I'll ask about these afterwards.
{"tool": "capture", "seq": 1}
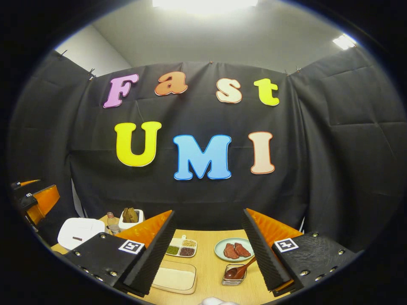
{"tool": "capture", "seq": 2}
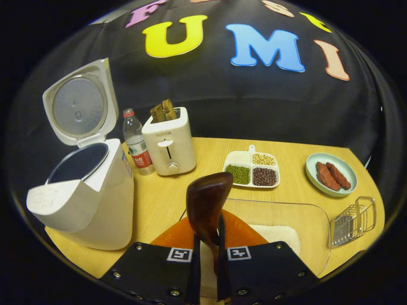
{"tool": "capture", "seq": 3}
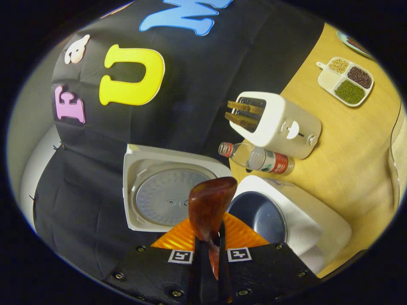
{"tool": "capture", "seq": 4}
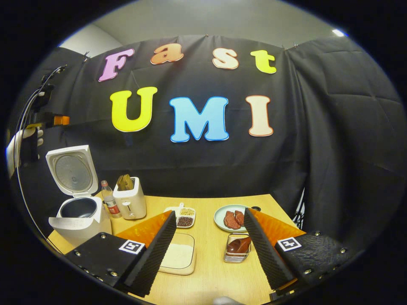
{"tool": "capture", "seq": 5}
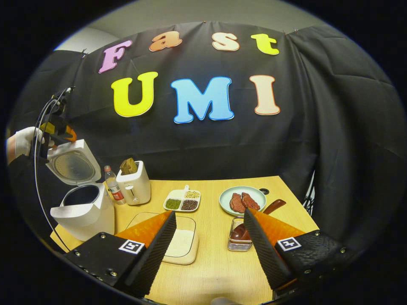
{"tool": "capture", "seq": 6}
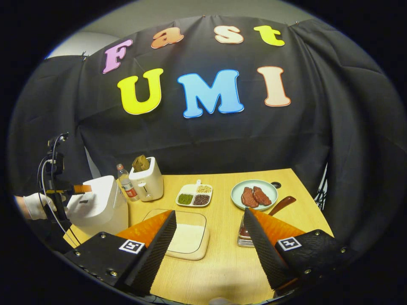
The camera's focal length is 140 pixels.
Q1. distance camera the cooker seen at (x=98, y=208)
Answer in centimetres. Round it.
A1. 31 centimetres

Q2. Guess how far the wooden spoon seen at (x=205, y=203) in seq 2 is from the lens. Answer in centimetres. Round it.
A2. 7 centimetres

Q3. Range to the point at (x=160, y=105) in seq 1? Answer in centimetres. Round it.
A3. 84 centimetres

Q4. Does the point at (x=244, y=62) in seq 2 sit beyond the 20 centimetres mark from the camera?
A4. Yes

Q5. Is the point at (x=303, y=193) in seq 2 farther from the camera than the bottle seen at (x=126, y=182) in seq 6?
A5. No

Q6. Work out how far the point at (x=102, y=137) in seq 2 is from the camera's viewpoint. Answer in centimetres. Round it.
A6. 31 centimetres

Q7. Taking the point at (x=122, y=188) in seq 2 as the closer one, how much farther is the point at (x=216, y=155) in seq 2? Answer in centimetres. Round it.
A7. 23 centimetres

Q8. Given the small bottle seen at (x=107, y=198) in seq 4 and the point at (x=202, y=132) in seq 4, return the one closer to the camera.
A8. The small bottle seen at (x=107, y=198) in seq 4

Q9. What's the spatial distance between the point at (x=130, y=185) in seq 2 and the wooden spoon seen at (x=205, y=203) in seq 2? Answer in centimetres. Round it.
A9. 28 centimetres

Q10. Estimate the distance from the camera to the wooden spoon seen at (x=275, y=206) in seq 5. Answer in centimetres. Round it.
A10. 30 centimetres

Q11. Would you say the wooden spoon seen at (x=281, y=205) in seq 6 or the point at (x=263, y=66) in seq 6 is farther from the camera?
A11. The point at (x=263, y=66) in seq 6

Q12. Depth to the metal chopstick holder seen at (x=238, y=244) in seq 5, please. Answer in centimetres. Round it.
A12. 30 centimetres

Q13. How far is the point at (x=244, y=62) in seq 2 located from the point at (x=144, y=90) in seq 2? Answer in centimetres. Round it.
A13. 49 centimetres

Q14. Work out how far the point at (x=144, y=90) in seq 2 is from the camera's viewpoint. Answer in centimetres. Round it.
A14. 58 centimetres

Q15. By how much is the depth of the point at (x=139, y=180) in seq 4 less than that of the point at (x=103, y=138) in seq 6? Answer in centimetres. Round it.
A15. 18 centimetres

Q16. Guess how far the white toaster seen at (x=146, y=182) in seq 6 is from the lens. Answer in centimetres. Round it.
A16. 56 centimetres

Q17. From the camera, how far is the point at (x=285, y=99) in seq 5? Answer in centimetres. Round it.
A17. 68 centimetres

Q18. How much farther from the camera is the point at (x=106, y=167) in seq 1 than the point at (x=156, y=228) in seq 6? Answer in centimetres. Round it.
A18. 68 centimetres

